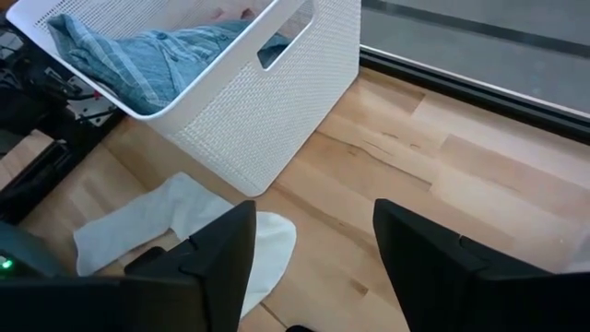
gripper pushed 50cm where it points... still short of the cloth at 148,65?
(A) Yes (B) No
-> B
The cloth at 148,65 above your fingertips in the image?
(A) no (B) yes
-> B
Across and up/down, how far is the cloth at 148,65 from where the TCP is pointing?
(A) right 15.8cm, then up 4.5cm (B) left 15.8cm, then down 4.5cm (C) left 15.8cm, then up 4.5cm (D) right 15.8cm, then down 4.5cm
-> C
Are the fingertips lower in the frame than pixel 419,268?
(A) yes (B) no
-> B
